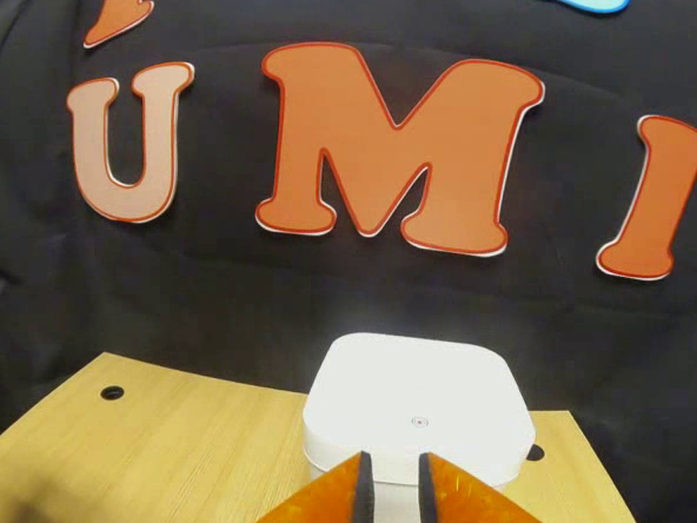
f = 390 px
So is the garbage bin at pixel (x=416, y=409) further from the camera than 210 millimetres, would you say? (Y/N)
Y
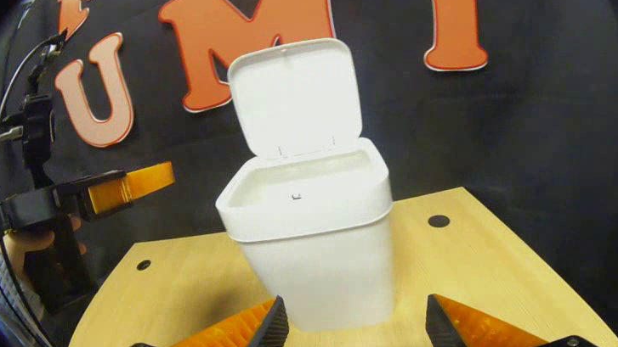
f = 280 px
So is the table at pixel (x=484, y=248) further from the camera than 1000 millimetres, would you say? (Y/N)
N
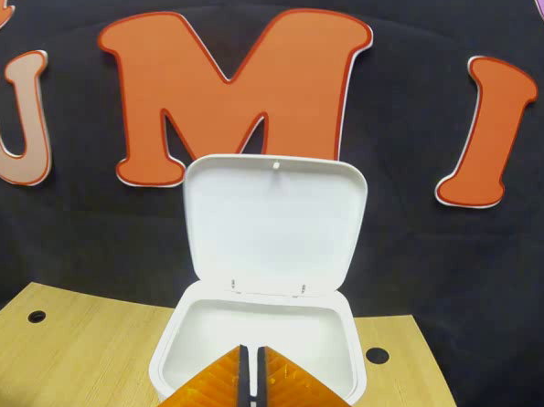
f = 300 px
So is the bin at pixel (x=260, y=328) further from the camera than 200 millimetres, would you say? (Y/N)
Y
